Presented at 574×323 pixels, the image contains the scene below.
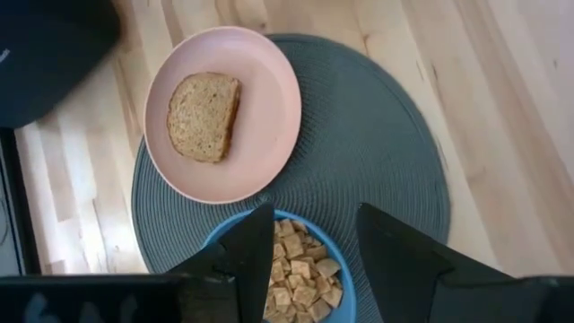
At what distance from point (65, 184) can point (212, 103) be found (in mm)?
276

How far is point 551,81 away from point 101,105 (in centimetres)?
51.6

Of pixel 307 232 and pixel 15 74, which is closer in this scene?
pixel 307 232

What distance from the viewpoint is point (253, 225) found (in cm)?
8.4

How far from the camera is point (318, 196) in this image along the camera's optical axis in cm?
31.1

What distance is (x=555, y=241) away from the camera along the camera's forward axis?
250 millimetres

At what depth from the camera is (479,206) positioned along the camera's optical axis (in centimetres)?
26.7

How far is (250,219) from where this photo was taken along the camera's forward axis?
90 mm

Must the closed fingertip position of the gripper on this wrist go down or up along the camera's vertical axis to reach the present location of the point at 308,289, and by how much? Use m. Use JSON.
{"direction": "down", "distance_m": 0.098}

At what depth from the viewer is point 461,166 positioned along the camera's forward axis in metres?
0.273

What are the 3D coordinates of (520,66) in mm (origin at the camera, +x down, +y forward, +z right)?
(-88, 260, 209)

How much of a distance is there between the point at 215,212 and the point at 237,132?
9.8 centimetres

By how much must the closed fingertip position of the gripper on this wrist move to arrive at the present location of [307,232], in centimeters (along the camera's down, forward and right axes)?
(4.9, 18.2, 0.7)

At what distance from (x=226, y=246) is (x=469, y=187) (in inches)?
10.66

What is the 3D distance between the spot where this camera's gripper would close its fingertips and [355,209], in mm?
200

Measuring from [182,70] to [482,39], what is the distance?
1.042ft

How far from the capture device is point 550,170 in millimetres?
252

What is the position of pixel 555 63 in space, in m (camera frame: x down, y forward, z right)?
(-0.089, 0.253, 0.234)

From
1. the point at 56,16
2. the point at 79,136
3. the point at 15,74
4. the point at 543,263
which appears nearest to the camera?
the point at 543,263

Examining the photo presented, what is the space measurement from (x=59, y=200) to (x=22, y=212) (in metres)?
0.068

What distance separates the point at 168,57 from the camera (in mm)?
341

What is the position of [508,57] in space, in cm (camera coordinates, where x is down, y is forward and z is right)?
(-9.8, 26.4, 20.1)

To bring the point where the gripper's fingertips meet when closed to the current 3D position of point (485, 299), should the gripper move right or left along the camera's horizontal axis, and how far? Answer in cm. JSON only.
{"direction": "right", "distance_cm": 2.1}

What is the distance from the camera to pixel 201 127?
0.330 m

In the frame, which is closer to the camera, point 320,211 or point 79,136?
point 320,211

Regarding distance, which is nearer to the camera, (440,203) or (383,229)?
(383,229)

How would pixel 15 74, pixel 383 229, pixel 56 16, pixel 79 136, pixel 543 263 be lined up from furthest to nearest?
pixel 79 136
pixel 15 74
pixel 56 16
pixel 543 263
pixel 383 229
